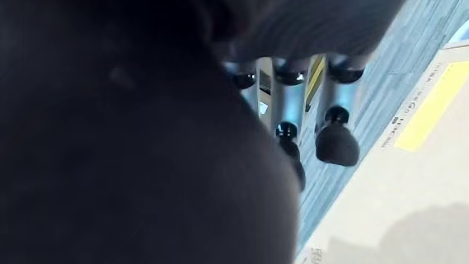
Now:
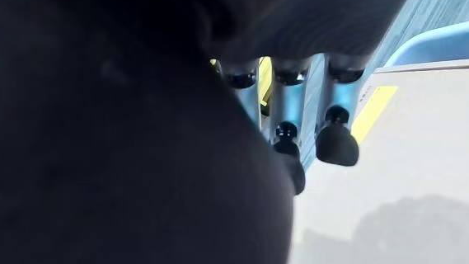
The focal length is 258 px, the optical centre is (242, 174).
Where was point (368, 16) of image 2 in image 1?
on the gripper
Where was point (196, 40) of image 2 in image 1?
on the gripper
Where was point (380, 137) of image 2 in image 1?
[453, 120]
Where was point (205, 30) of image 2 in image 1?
on the gripper
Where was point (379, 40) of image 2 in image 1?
on the gripper
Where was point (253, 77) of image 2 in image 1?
on the gripper
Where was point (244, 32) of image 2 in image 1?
on the gripper
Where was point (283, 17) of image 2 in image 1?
on the gripper
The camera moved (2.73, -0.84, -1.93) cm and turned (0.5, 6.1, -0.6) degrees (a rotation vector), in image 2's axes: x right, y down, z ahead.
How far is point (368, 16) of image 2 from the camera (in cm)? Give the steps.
Match in image 1: it moves with the camera, so can't triangulate
Depth by eye ~ 7.2 cm
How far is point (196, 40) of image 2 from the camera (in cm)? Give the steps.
Match in image 1: it moves with the camera, so can't triangulate
Depth by eye ~ 6.2 cm
